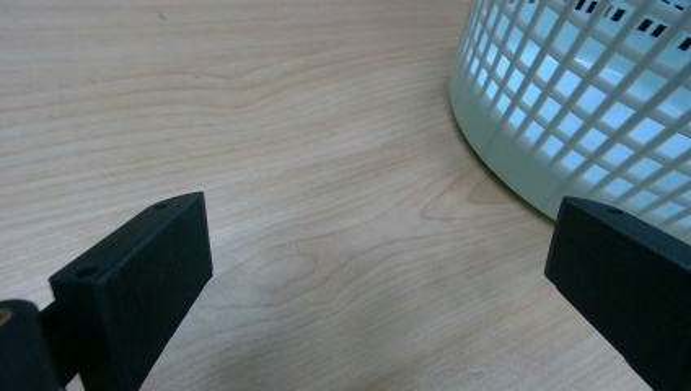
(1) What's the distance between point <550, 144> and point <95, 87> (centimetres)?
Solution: About 21.4cm, straight-line.
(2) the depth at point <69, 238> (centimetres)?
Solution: 12.7cm from the camera.
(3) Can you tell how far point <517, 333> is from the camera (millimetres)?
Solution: Its depth is about 133mm.
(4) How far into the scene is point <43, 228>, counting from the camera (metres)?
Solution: 0.127m, roughly.
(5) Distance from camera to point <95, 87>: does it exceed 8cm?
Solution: yep
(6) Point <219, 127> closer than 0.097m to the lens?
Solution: nope
